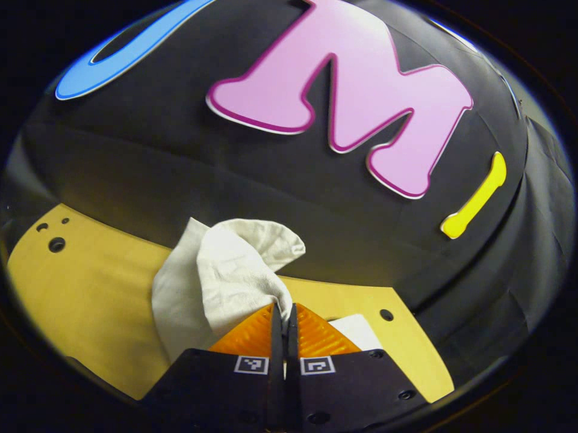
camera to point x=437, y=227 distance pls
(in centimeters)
35.4 centimeters
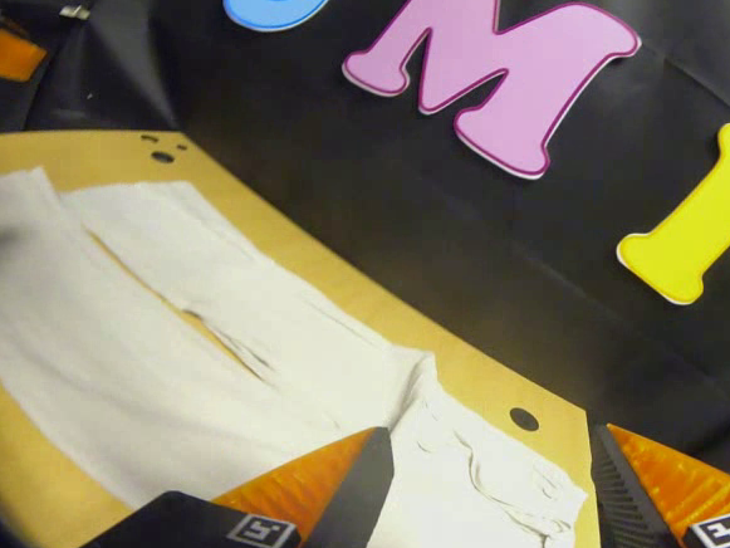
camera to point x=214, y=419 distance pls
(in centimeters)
29.8 centimeters
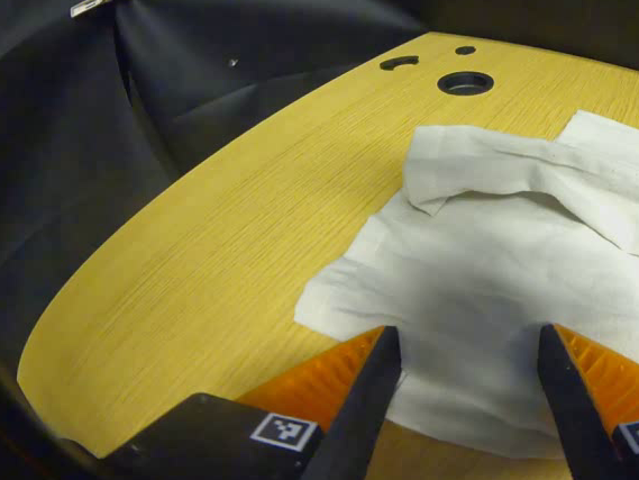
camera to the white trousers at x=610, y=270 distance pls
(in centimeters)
12.8 centimeters
